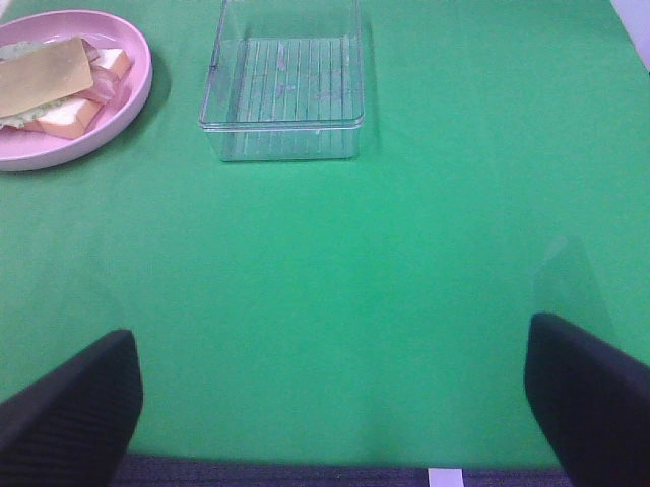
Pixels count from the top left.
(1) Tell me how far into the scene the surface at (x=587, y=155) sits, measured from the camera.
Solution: About 42.7 centimeters.
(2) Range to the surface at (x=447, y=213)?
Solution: About 39.9 centimeters.
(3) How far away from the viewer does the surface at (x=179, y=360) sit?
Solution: About 34.0 centimeters.
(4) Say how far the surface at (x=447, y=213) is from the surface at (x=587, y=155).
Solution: About 13.5 centimeters.
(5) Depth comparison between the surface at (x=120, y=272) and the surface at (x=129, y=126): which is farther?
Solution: The surface at (x=129, y=126).
